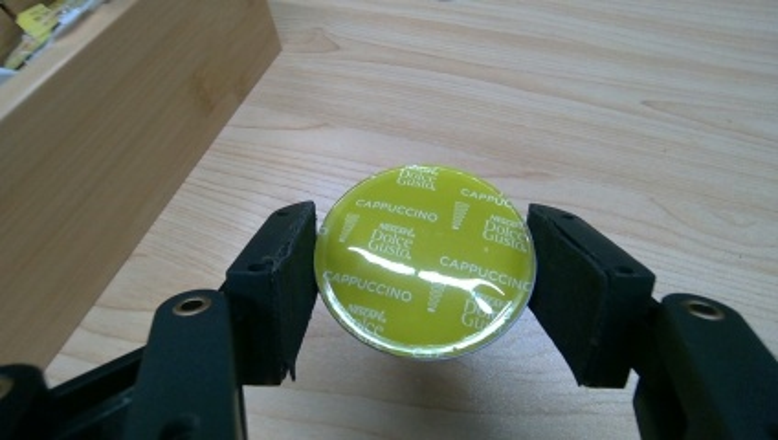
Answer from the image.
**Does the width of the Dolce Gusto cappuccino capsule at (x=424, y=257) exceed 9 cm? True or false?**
false

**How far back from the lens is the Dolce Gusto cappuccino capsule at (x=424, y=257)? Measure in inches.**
3.3

